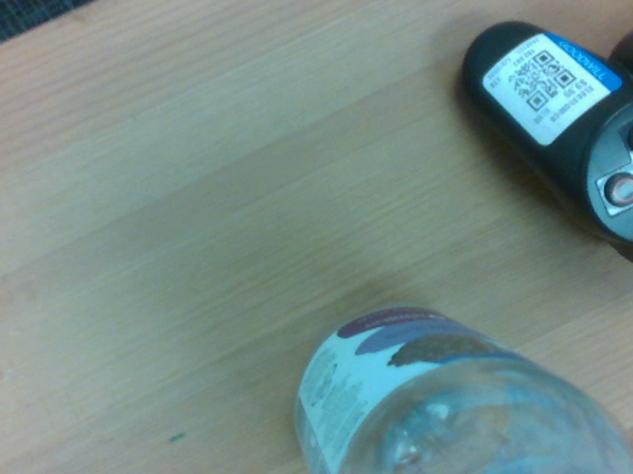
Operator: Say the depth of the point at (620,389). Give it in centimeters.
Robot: about 31.7 centimeters
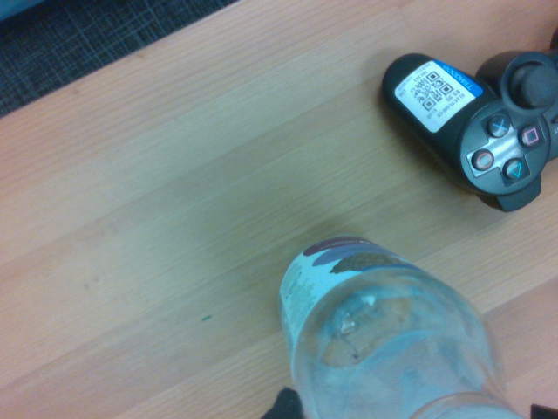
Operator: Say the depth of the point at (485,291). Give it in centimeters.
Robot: about 30.4 centimeters
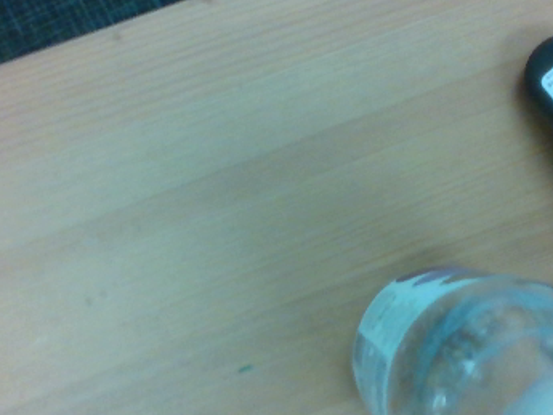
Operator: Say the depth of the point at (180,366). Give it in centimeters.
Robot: about 38.4 centimeters
